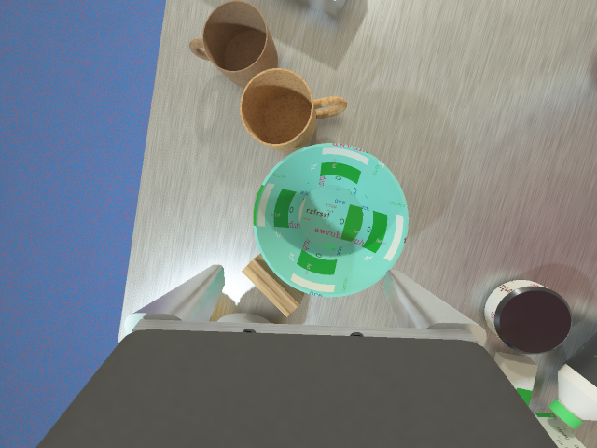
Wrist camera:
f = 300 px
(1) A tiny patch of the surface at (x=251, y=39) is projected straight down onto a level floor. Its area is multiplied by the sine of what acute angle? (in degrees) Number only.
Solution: 90
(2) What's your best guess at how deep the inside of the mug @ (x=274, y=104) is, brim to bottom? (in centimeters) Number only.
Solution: 8
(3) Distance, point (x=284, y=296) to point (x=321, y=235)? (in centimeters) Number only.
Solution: 10
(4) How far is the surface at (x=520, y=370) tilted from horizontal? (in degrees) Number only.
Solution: 0
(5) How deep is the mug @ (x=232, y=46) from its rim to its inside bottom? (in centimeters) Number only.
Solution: 6
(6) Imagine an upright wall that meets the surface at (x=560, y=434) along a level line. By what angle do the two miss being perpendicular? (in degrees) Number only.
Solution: 90
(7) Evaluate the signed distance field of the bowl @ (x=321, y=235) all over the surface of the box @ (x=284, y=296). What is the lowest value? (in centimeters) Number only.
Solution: 2
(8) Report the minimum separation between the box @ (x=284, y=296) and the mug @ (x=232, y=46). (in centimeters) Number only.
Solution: 22
